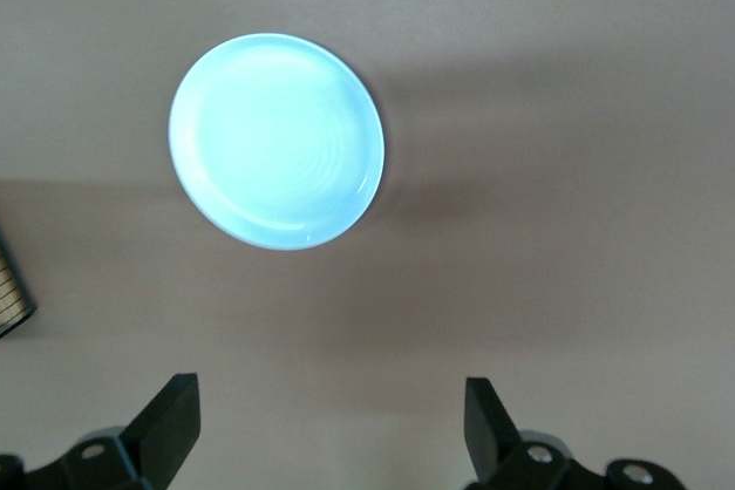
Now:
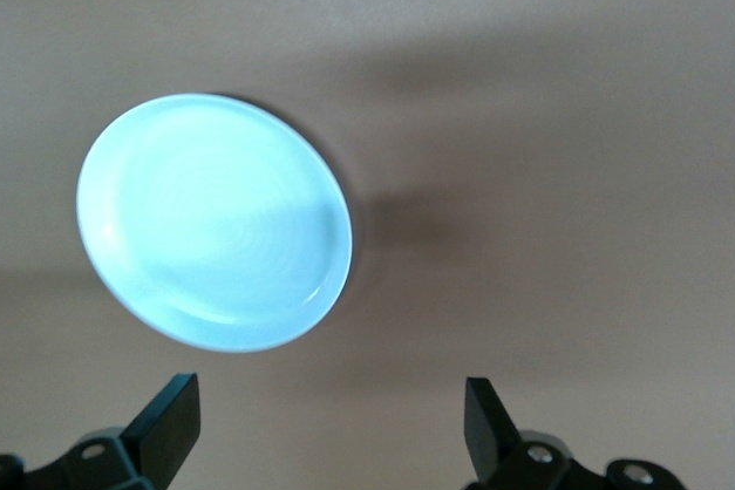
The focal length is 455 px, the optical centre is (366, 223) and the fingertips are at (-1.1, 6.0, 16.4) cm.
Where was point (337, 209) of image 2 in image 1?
[374, 136]
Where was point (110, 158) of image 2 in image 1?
[202, 81]
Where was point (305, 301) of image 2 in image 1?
[339, 208]
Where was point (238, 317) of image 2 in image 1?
[285, 223]
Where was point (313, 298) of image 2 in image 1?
[346, 208]
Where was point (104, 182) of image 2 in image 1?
[194, 101]
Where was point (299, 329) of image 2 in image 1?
[330, 234]
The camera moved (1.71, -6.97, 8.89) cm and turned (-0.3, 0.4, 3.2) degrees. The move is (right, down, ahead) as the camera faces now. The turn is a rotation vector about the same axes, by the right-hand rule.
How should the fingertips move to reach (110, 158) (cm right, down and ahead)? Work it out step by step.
Same point in image 1: (202, 81)
Lens distortion: small
Without the rotation = (202, 81) rotated by (0.3, -0.4, -3.2) degrees = (190, 88)
Disparity in x = 190 − 110 = 80 px
Pixels from centre = 190 − 366 = -176 px
Depth = (focal length × move right − pixels from centre × move ahead) ÷ disparity = (455 × 1.71 − (-176) × 8.89) ÷ 80 = (778.05 − (-1564.64)) ÷ 80 = 2342.69 ÷ 80 = 29.3 cm
Right of the camera ≈ -16.7 cm
Down from the camera ≈ -4.2 cm
Offset = (right, down, depth) − fingertips = (-16.7, -4.2, 29.3) − (-1.1, 6.0, 16.4) = (-15.6, -10.2, 12.9) cm
Between the fingers? no
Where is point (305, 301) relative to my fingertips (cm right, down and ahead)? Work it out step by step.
Same point in image 1: (339, 208)
Lens distortion: small
Without the rotation = (339, 208) rotated by (0.3, -0.4, -3.2) degrees = (335, 207)
Disparity in y = 207 − 301 = -94 px
Pixels from centre = 207 − 223 = -16 px
Depth = (focal length × move down − pixels from centre × move ahead) ÷ disparity = (455 × (-6.97) − (-16) × 8.89) ÷ (-94) = (-3171.35 − (-142.24)) ÷ (-94) = -3029.11 ÷ (-94) = 32.2 cm
Right of the camera = (x − centre x) × depth ÷ focal length = (305 − 366) × 32.2 ÷ 455 = -4.3 cm
Down from the camera = (y − centre y) × depth ÷ focal length = (301 − 223) × 32.2 ÷ 455 = 5.5 cm
Offset = (right, down, depth) − fingertips = (-4.3, 5.5, 32.2) − (-1.1, 6.0, 16.4) = (-3.2, -0.5, 15.8) cm
Between the fingers? no
